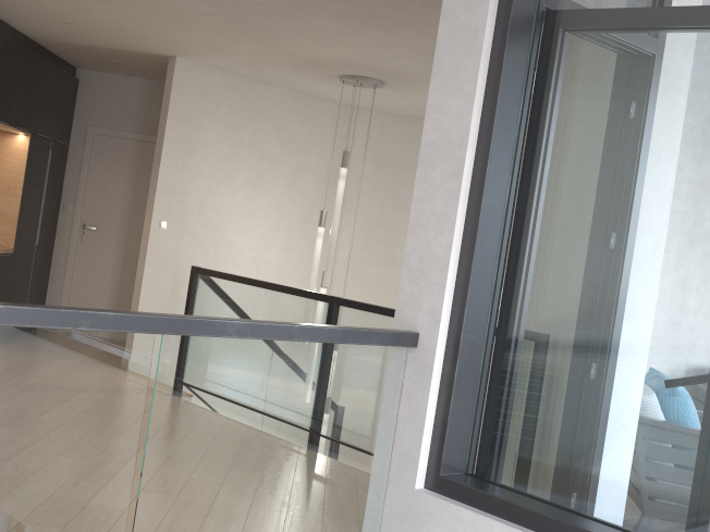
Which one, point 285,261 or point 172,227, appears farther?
point 285,261

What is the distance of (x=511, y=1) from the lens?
3.15 m

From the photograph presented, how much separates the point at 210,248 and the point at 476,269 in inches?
222

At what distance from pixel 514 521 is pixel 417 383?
0.53 meters

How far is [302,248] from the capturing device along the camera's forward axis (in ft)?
30.7

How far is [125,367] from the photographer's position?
246 centimetres

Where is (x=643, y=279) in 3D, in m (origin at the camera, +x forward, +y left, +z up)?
(2.90, -0.84, -0.04)

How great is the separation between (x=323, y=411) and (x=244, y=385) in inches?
13.5

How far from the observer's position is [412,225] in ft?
10.8

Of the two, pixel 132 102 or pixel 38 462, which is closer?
pixel 38 462

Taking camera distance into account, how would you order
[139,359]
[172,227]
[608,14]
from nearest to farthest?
[139,359]
[608,14]
[172,227]

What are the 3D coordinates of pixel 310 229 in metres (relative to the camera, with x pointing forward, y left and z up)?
(9.41, 0.43, 0.36)

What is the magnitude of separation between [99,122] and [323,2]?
15.8ft

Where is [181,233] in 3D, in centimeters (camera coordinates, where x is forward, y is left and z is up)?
(833, 151, 28)

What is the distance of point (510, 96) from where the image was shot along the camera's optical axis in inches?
126

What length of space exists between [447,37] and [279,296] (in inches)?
142

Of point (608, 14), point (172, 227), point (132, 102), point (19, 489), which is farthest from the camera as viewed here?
point (132, 102)

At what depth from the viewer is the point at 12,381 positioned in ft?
7.34

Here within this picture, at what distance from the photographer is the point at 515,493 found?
3.11m

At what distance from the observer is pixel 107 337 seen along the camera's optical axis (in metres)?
2.41

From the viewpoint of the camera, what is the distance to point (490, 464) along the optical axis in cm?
320

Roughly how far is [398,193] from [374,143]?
1.83 feet

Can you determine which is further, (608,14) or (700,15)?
(608,14)
